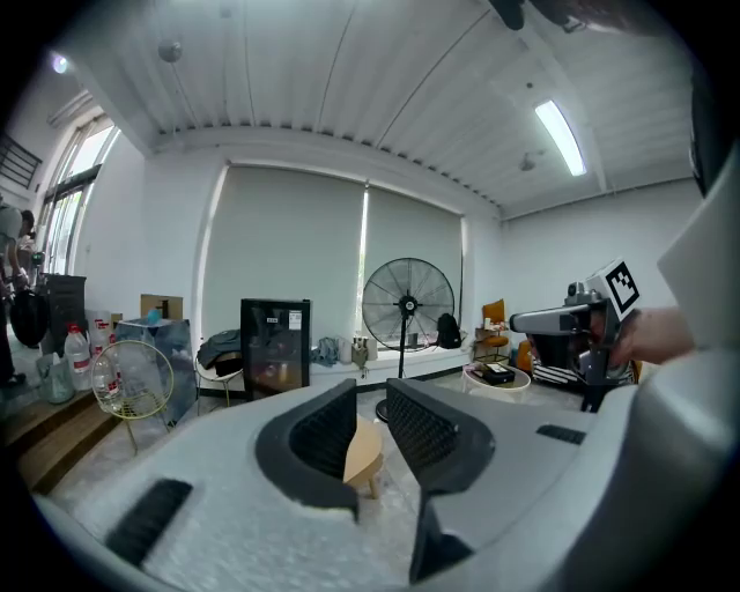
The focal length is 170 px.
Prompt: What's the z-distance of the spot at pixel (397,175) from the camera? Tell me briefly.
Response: Relative to the camera, the spot at pixel (397,175) sits at a depth of 204.9cm.

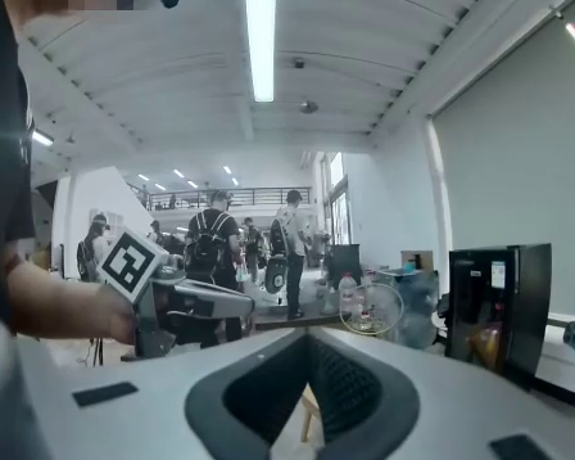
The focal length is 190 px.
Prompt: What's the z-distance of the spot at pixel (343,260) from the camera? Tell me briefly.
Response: Relative to the camera, the spot at pixel (343,260) sits at a depth of 300.5cm.

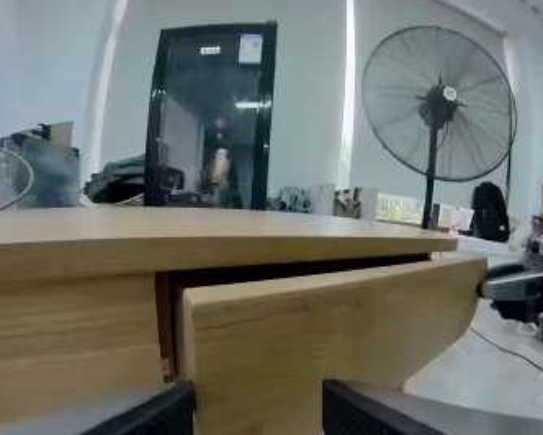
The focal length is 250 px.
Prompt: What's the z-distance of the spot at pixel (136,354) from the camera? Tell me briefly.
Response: Relative to the camera, the spot at pixel (136,354) sits at a depth of 12.1cm.

